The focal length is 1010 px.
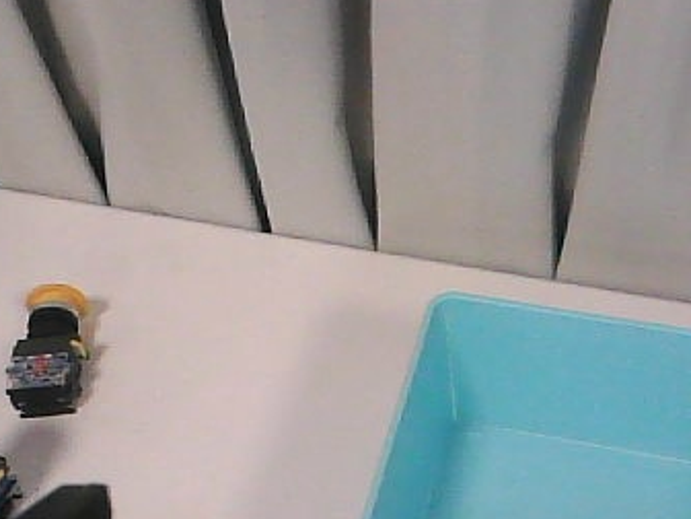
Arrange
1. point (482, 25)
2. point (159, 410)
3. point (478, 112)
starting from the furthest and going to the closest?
point (159, 410), point (478, 112), point (482, 25)

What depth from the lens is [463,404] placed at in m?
0.574

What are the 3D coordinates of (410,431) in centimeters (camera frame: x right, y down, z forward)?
(3.2, 8.4, 49.0)

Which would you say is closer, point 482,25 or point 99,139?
point 482,25

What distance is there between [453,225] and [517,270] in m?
0.057

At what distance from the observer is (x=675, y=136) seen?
0.551 m

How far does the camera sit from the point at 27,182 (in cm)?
76.4

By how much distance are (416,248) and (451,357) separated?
15.3 cm

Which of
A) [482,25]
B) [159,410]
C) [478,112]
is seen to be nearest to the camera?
[482,25]

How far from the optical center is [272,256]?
705mm

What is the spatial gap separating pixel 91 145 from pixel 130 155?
0.046 meters

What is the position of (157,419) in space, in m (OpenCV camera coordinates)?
(-0.112, 0.096, 0.613)

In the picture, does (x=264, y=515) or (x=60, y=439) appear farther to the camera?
(x=60, y=439)

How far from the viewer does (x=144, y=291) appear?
689 mm

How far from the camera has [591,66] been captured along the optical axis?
21.88 inches

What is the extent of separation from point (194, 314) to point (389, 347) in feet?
0.433

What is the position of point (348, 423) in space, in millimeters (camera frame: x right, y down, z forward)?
(2, 97, 600)

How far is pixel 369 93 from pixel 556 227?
148 millimetres

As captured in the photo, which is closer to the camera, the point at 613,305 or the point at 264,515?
the point at 264,515

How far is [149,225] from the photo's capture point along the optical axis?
2.411 ft

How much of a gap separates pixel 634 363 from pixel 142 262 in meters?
0.350

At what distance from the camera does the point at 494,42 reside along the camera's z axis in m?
0.528

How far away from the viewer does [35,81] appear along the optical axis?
2.216 ft
